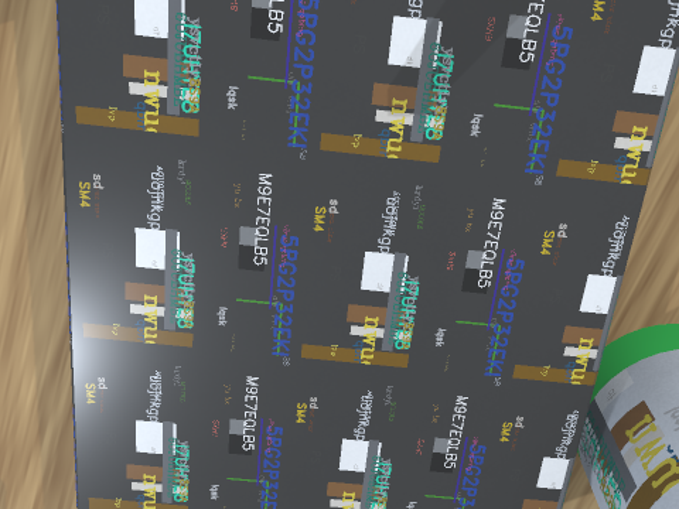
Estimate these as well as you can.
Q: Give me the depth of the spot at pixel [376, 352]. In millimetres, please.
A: About 182 mm
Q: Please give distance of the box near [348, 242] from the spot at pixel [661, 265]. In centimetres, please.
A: About 10.5 cm
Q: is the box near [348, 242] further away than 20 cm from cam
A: No
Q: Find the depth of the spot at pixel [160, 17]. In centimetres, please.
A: About 15.4 cm
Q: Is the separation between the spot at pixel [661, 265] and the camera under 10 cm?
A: No
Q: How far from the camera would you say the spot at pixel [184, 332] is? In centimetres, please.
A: About 18.1 cm
